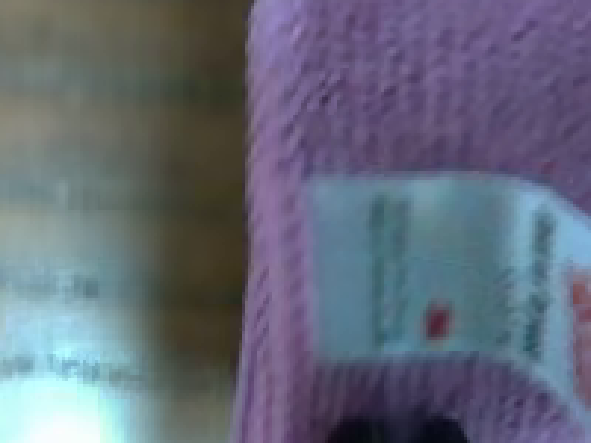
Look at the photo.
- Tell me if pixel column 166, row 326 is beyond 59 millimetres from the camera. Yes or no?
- Yes
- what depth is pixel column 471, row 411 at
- 98 millimetres
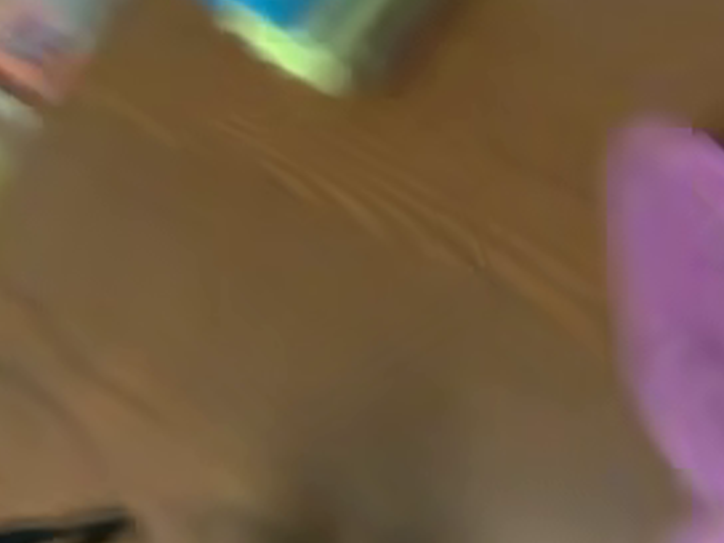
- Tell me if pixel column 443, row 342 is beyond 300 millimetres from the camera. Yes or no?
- Yes
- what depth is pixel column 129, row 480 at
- 595 millimetres
